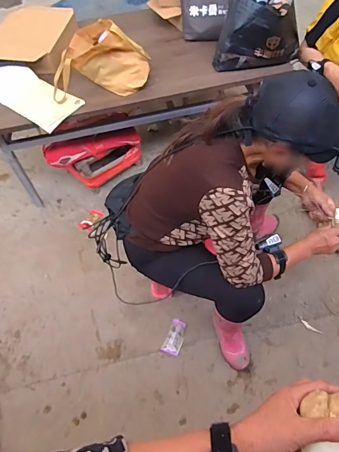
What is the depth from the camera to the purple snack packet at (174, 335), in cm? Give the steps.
Edge pixels: (182, 321), (168, 354)
Actual span across the view ≈ 13.2 cm
Span in the image = √((182 − 168)² + (354 − 321)²) = 36 px
Focal length ≈ 370 px
Distance from the camera = focal length × actual span ÷ span in the image = 370 × 13.2 ÷ 36 = 135.7 cm
